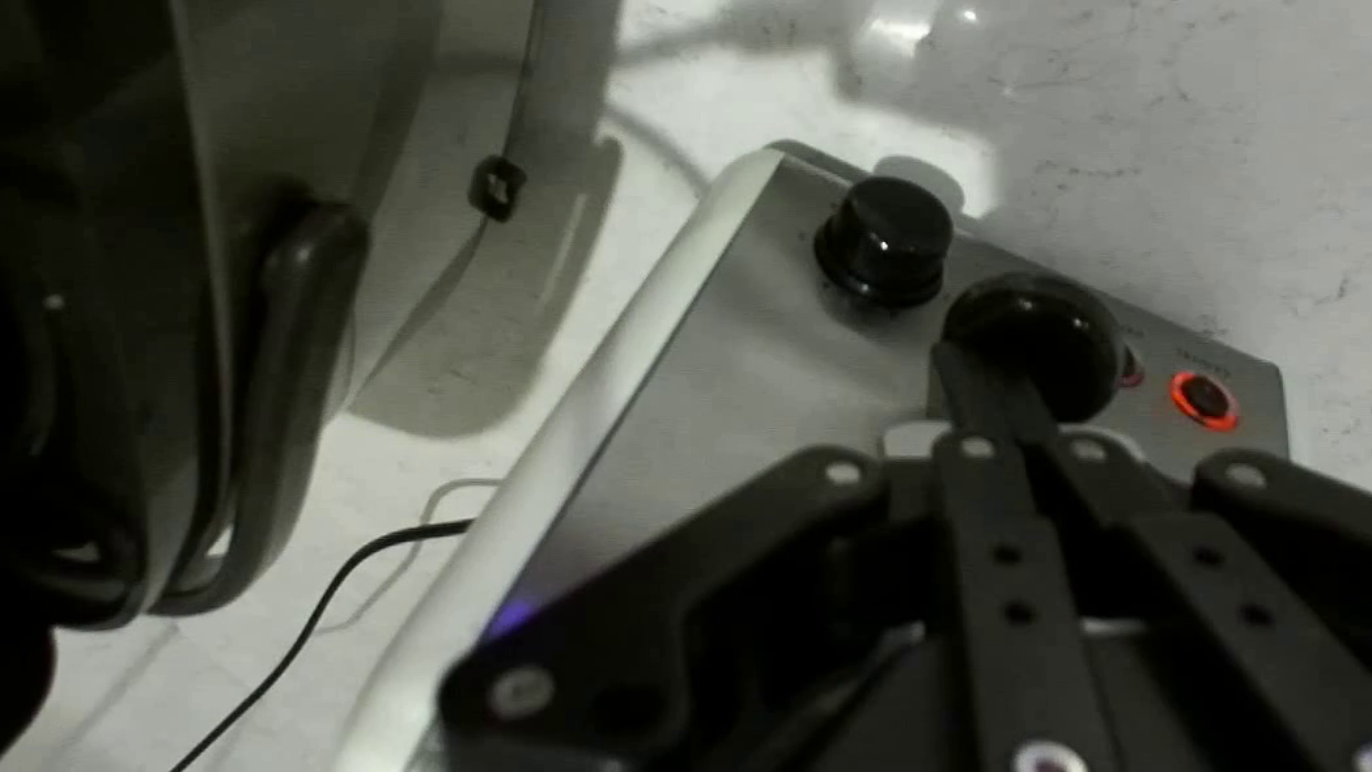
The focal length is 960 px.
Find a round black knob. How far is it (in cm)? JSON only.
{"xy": [884, 237], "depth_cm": 19.7}
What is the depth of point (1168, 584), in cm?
9.3
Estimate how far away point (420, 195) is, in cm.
20.7
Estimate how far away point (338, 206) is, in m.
0.16
